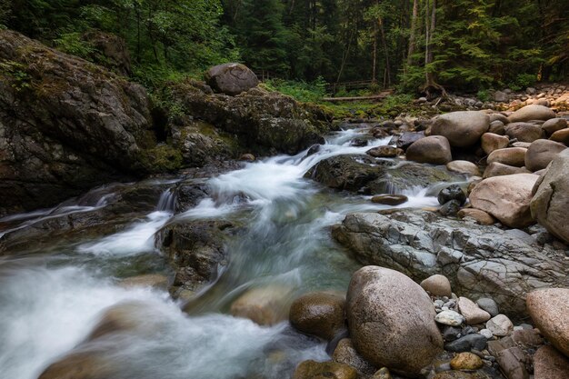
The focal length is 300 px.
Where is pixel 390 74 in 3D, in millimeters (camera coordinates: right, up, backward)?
(10910, 11800, -30578)

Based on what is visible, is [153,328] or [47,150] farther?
[47,150]

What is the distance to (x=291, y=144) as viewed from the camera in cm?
1044

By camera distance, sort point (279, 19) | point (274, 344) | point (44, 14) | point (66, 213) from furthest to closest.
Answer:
point (279, 19) → point (44, 14) → point (66, 213) → point (274, 344)

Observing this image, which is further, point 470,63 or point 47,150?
point 470,63

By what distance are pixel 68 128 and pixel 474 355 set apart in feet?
25.6

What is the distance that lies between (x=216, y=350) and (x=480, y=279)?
305cm

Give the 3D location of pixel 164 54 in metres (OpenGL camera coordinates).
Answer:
(-4.63, 5.21, -11.50)

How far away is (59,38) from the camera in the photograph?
789 centimetres

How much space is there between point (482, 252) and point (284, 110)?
8.06 meters

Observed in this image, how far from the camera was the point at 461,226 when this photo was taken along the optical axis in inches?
165

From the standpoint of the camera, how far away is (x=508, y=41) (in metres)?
17.9

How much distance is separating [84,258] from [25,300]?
102cm

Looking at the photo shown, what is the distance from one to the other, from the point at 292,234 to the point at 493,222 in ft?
10.5

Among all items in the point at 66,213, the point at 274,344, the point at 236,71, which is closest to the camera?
the point at 274,344

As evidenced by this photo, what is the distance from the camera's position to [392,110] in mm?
16922

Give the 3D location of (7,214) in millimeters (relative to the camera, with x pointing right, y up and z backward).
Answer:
(-5515, -489, -5914)

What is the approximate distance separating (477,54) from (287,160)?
527 inches

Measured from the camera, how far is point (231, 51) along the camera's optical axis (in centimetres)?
1636

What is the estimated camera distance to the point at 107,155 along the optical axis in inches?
274

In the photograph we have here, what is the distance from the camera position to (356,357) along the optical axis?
278 cm

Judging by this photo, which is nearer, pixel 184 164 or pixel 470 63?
pixel 184 164

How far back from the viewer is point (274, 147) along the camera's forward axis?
1031 centimetres
